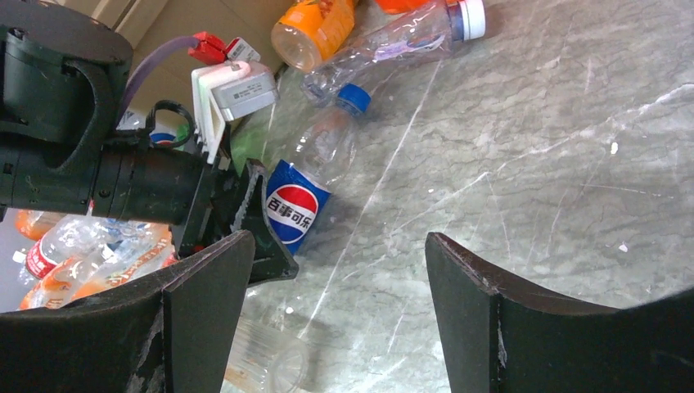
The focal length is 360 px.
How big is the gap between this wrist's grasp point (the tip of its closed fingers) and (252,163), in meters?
0.114

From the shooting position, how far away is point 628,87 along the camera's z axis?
0.244 metres

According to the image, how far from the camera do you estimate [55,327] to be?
51 millimetres

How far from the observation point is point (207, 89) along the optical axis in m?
0.220

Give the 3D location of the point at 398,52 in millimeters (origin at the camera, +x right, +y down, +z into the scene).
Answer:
(41, -127, 317)

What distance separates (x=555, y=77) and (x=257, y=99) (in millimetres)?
225

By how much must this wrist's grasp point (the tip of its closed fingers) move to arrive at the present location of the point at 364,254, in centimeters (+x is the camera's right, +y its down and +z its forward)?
(1.5, 3.3, 16.2)

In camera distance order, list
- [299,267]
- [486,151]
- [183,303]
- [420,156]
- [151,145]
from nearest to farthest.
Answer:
1. [183,303]
2. [151,145]
3. [486,151]
4. [420,156]
5. [299,267]

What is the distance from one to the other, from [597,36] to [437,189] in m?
0.165

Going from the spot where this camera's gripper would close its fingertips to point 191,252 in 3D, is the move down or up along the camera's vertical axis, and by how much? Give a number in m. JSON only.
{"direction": "down", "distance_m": 0.023}

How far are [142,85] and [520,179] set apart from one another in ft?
1.170

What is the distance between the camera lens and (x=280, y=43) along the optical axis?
37.1 cm

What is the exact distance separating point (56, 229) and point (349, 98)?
1.718 feet

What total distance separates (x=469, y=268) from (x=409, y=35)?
26.6 cm

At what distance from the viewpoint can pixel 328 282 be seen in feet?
1.054

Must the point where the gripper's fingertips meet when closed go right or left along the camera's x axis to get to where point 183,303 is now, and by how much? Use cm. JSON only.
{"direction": "left", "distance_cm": 3.7}

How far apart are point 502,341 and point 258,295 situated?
1.049 ft

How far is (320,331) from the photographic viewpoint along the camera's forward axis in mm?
311

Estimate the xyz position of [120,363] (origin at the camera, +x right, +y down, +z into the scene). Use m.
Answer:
(-0.043, 0.031, 0.065)

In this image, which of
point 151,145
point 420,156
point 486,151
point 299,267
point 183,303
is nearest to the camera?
point 183,303

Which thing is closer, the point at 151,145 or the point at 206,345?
the point at 206,345

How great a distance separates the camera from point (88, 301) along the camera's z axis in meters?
0.076

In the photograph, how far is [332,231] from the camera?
0.336 meters

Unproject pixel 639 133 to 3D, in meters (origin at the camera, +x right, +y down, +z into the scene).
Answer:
(0.190, -0.040, 0.233)

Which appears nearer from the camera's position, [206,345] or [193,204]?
[206,345]

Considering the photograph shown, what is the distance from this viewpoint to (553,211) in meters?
0.245
